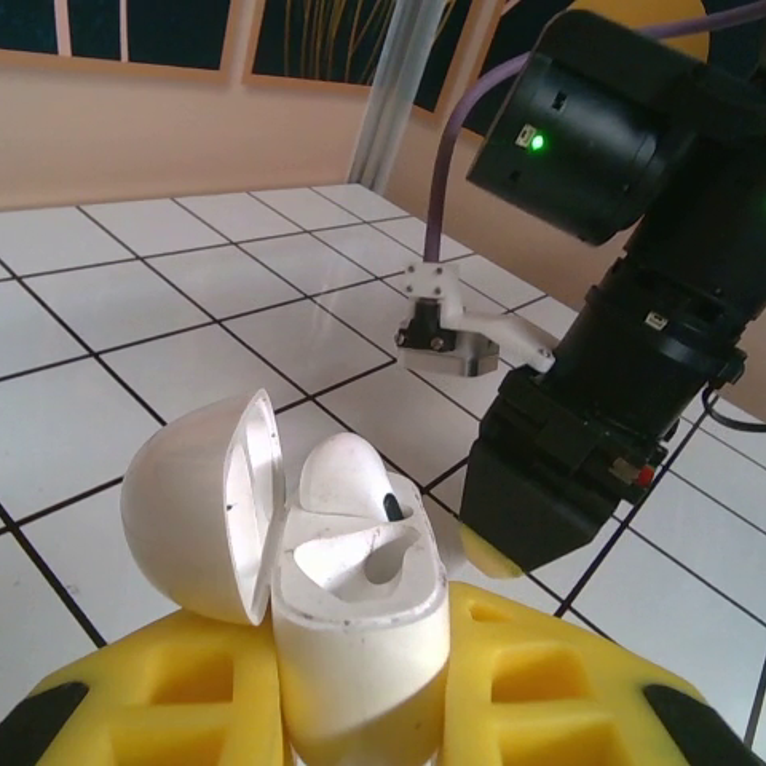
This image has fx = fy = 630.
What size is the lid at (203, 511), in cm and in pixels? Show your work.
True span ≈ 2.4 cm
Edges: (198, 411), (210, 616)
Span in pixels = sqrt((210 - 198)^2 + (616 - 411)^2) = 205 px
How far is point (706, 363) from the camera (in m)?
0.234
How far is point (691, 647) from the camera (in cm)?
34.2
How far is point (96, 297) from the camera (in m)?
0.449
